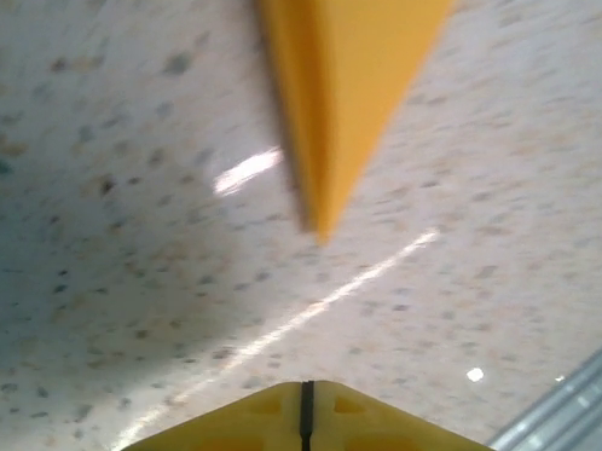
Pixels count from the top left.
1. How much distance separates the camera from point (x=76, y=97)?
71 mm
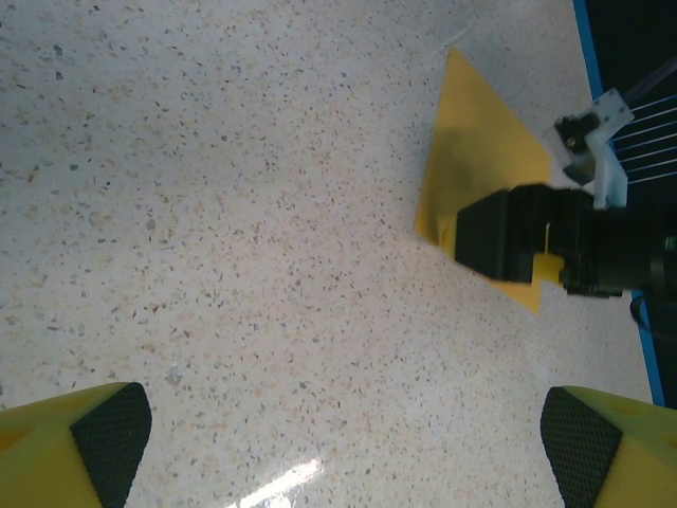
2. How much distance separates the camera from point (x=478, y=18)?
420 mm
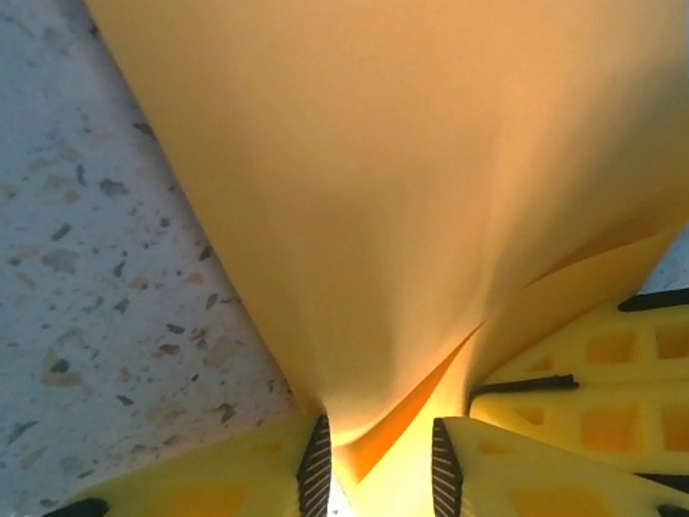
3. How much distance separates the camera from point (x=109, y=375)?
74 mm
